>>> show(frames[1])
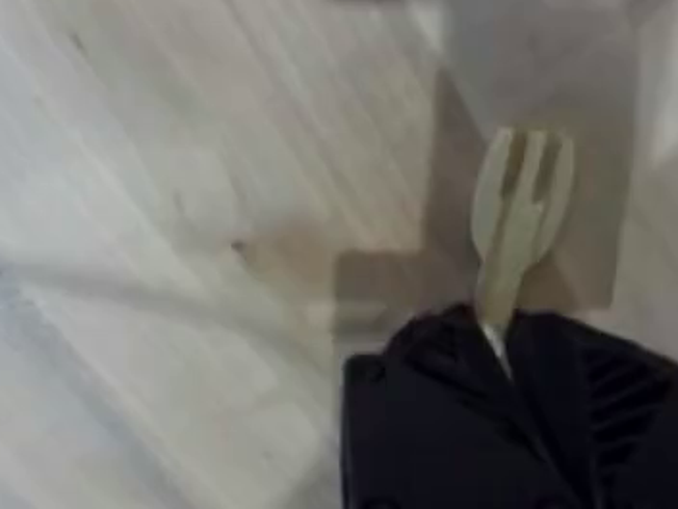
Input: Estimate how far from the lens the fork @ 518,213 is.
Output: Approx. 7.8 inches
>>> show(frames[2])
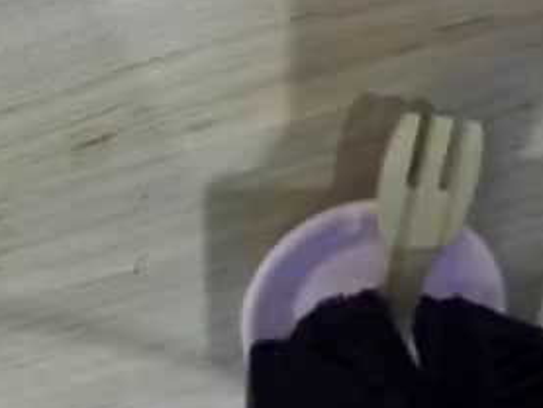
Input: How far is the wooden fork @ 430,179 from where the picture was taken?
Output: Approx. 7.7 inches
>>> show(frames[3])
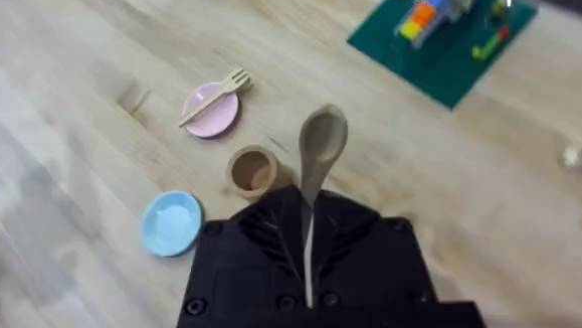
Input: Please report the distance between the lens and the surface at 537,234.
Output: Approx. 13.7 inches
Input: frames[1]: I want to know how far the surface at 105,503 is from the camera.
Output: Approx. 9.4 inches
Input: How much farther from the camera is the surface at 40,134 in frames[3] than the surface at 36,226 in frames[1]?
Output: 14.5 inches
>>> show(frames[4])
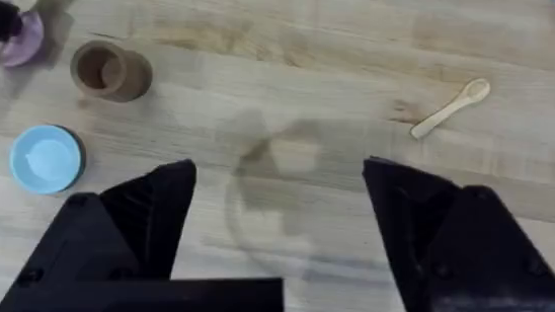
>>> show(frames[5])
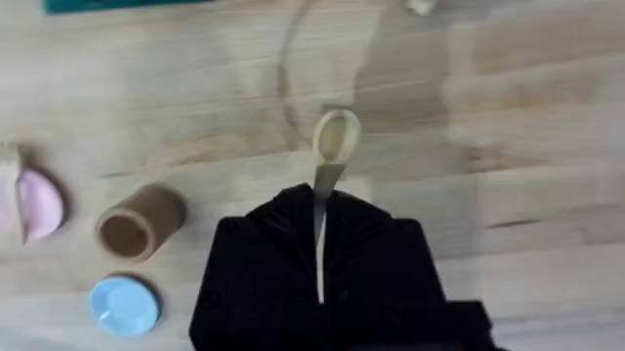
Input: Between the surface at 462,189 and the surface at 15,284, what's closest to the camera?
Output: The surface at 462,189
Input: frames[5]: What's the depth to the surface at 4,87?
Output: Approx. 13.9 inches
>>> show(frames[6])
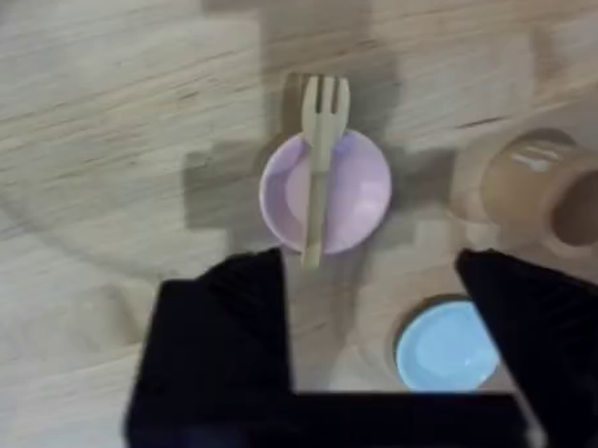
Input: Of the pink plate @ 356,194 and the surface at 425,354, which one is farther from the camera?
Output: The surface at 425,354
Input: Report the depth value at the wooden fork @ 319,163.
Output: Approx. 10.7 inches
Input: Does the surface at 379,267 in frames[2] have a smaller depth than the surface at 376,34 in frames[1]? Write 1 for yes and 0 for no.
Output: 0
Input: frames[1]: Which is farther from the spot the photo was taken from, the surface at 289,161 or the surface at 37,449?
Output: The surface at 37,449
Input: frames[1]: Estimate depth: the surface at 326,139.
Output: Approx. 7.5 inches
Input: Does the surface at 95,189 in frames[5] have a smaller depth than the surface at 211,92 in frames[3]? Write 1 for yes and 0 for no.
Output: 1
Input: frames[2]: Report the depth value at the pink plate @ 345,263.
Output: Approx. 8.4 inches
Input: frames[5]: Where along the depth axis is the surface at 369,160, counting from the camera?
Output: Approx. 13.8 inches
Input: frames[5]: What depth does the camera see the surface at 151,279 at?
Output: Approx. 16.0 inches
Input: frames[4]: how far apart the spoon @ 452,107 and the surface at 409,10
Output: Approx. 5.0 inches
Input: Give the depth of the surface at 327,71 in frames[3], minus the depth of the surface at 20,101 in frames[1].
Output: 11.1 inches
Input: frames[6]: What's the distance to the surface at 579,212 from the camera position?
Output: Approx. 11.5 inches
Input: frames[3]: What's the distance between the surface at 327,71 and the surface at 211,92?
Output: Approx. 6.2 inches
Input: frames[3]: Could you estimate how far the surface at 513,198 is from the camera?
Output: Approx. 14.3 inches
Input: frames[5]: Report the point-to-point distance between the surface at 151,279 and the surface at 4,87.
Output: Approx. 9.7 inches
